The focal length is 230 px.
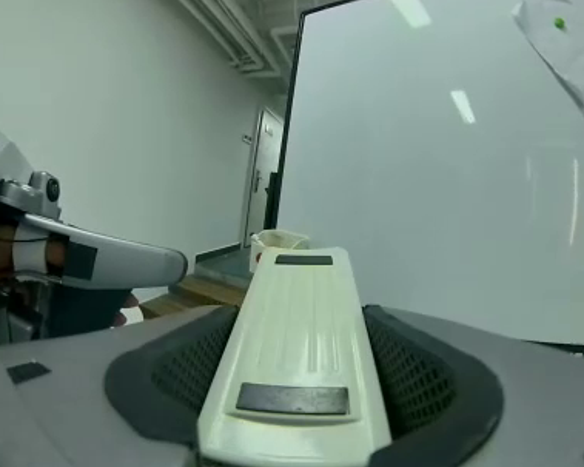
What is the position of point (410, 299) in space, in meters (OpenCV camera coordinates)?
(0.266, 0.157, 0.497)

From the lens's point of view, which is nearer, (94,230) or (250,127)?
(94,230)

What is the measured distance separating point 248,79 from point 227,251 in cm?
226.1

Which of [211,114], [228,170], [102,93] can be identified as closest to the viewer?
[102,93]

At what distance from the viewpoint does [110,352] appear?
52mm

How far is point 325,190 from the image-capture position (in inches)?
23.38

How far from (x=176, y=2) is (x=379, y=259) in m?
2.471

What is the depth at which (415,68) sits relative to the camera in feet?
1.419

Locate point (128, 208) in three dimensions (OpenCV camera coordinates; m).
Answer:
(-1.263, -0.151, 1.600)

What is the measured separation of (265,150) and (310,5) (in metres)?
2.088

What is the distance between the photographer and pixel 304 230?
63.9 cm

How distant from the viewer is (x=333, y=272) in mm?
113

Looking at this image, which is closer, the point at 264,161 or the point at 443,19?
the point at 443,19

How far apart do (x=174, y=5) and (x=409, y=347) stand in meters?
2.532

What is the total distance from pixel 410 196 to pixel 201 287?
2.073 meters

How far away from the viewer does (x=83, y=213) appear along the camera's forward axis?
1.277 metres

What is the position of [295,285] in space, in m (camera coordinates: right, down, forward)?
(0.001, 0.024, 0.106)

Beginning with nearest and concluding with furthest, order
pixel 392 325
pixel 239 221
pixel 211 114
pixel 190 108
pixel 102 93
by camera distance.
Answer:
1. pixel 392 325
2. pixel 102 93
3. pixel 190 108
4. pixel 211 114
5. pixel 239 221

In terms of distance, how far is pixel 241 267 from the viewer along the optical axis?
107.34 inches

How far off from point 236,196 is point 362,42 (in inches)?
103.39

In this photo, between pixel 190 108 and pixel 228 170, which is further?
pixel 228 170

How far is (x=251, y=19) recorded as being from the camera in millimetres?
1703

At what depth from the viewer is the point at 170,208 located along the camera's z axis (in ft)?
6.567
